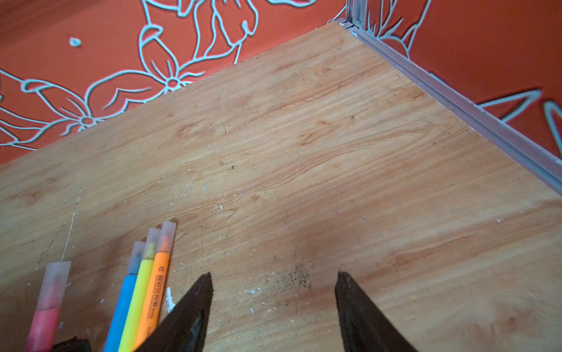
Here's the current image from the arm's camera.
> Left or right of the gripper: the pink pen at (53, 286)?
left
> What is the remaining forward travel for the fingers to reach the pink pen at (53, 286)? [cm]
5.2
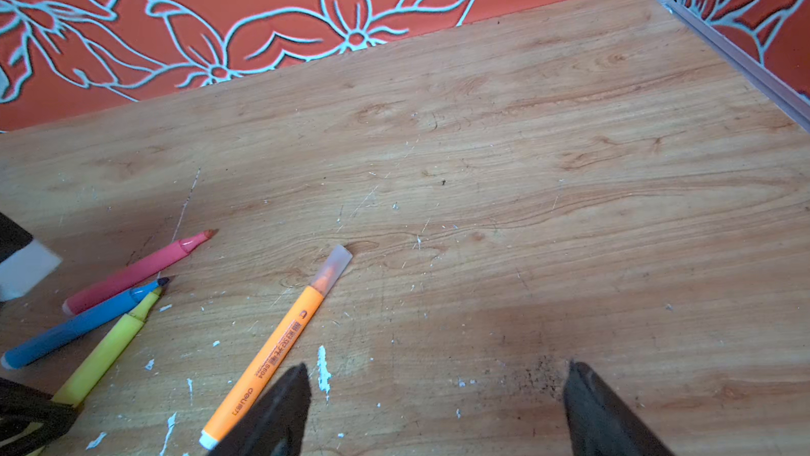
> Left or right of the gripper: the pink pen at (175, 251)?
left
> What is the remaining forward travel for the fingers to reach the blue pen at (124, 300)? [cm]
15.0
